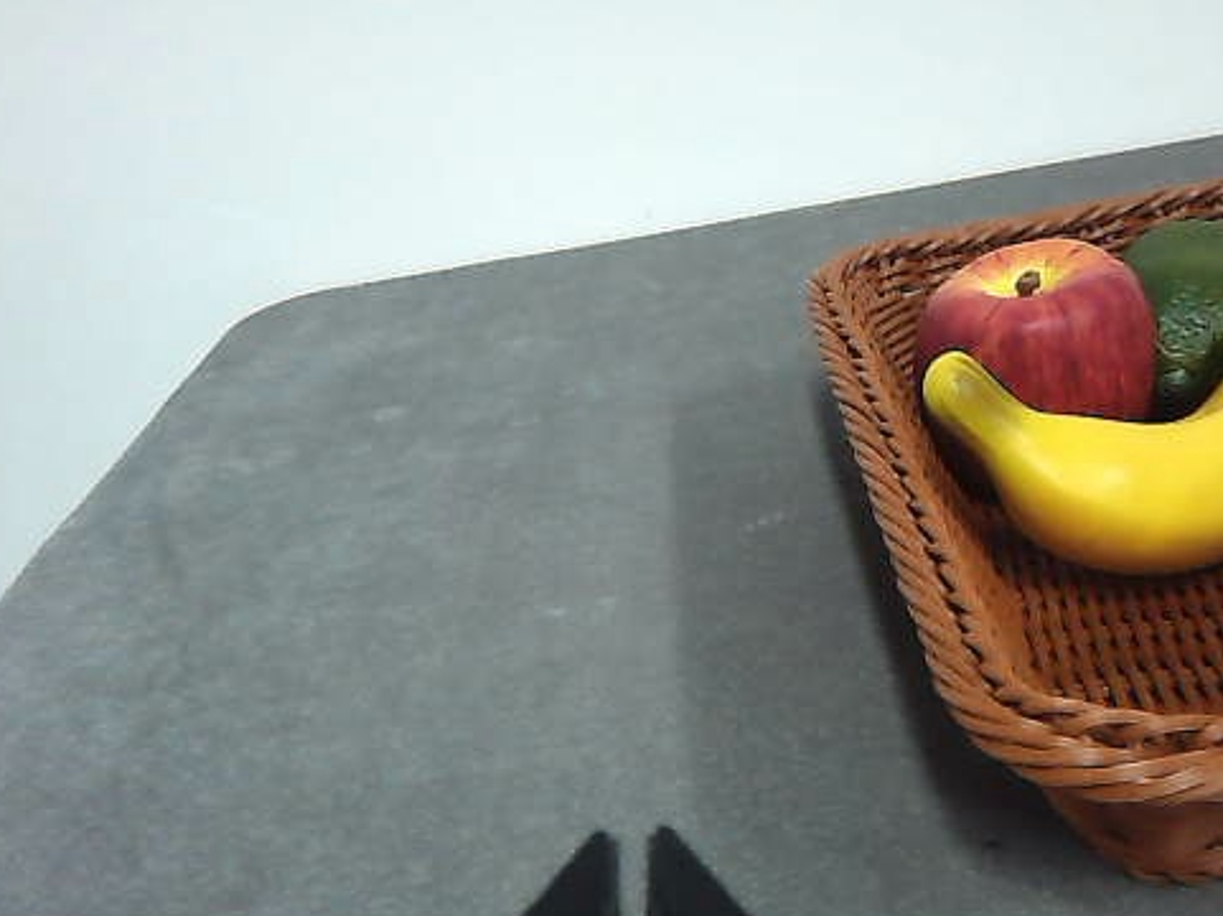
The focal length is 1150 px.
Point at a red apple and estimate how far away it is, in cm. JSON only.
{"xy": [1053, 311], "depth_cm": 32.4}
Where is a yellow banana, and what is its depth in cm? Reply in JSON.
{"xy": [1188, 494], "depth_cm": 28.9}
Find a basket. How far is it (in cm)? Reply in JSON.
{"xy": [1132, 718], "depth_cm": 20.2}
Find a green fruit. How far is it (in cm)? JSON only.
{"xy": [1206, 273], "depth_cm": 35.9}
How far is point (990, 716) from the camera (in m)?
0.212
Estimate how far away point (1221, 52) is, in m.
0.654
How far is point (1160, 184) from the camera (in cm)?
62.5
